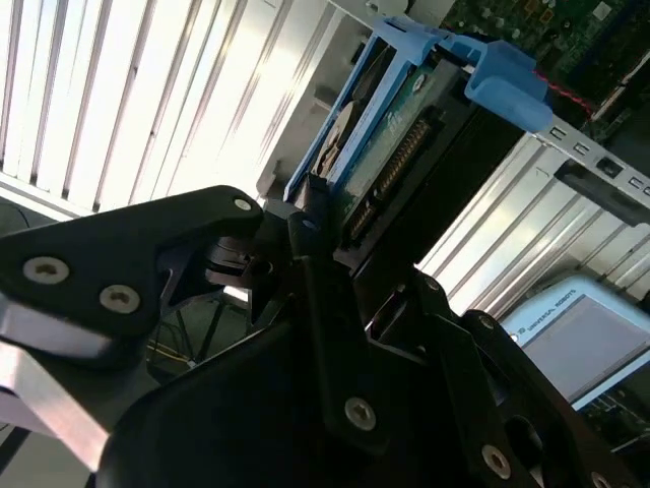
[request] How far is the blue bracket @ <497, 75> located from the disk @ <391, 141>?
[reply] About 3.4 cm.
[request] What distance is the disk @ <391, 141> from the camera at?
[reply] I'd say 12.2 cm.
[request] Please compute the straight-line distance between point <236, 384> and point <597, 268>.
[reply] It comes to 60.6 cm.
